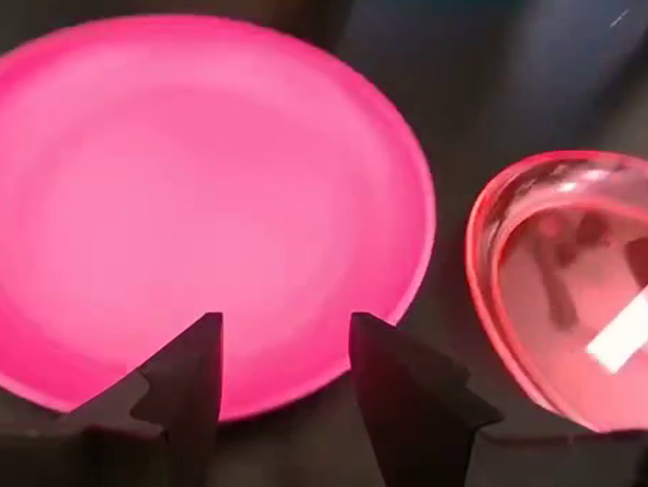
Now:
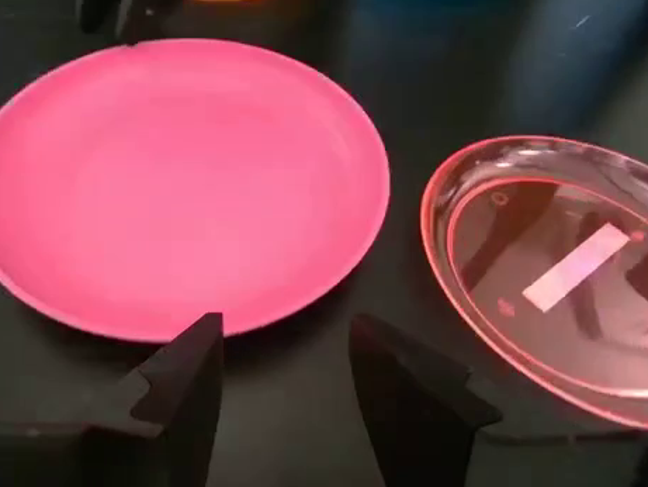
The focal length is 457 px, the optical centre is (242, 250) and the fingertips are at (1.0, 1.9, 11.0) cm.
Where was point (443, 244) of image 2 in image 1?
[489, 280]
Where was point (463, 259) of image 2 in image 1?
[513, 300]
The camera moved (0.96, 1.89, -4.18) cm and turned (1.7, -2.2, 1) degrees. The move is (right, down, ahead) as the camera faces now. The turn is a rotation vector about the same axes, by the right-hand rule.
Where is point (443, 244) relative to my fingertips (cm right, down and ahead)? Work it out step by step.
Match in image 1: (489, 280)
Lens distortion: small
Without the rotation = (489, 280) rotated by (-1.7, 2.2, -1) degrees = (513, 290)
Shift in x = 513 - 443 = 70 px
Pixels from centre = 513 - 242 = 271 px
Depth = (focal length × move right - pixels from centre × move ahead) / shift = (457 × 0.96 - 271 × (-4.18)) / 70 = (438.72 - (-1132.78)) / 70 = 1571.5 / 70 = 22.4 cm
Right of the camera = (x - centre x) × depth / focal length = (443 - 242) × 22.4 / 457 = 9.9 cm
Down from the camera = (y - centre y) × depth / focal length = (244 - 250) × 22.4 / 457 = -0.3 cm
From the fingertips = (right, down, depth) - fingertips = (9.9, -0.3, 22.4) - (1.0, 1.9, 11.0) = (8.9, -2.2, 11.4) cm
Between the fingers? no
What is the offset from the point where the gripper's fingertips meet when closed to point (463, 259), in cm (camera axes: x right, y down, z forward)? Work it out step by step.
Match in image 1: (513, 300)
Lens distortion: small
Without the rotation = (513, 300) rotated by (-1.7, 2.2, -1) degrees = (539, 310)
Shift in x = 539 - 463 = 76 px
Pixels from centre = 539 - 242 = 297 px
Depth = (focal length × move right - pixels from centre × move ahead) / shift = (457 × 0.96 - 297 × (-4.18)) / 76 = (438.72 - (-1241.46)) / 76 = 1680.18 / 76 = 22.1 cm
Right of the camera = (x - centre x) × depth / focal length = (463 - 242) × 22.1 / 457 = 10.7 cm
Down from the camera = (y - centre y) × depth / focal length = (259 - 250) × 22.1 / 457 = 0.4 cm
From the fingertips = (right, down, depth) - fingertips = (10.7, 0.4, 22.1) - (1.0, 1.9, 11.0) = (9.7, -1.5, 11.1) cm
Between the fingers? no
